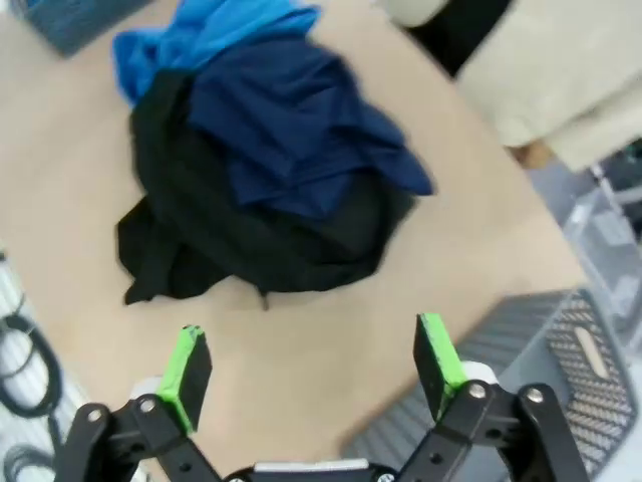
Question: What's the depth of the bright blue cloth seen at 212,30 in this frame?
Answer: 28.3 centimeters.

Question: Less than 47 centimeters between the lens and the dark navy cloth seen at 292,132? Answer yes or no.
Answer: Yes.

Question: What's the depth of the soft black cloth seen at 182,211 in this frame?
Answer: 30.5 centimeters.

Question: i need the depth for the smooth tan table seen at 331,302
Answer: 37.8 centimeters.

Question: Report the depth value at the spot at 219,26.
Answer: 28.2 centimeters.

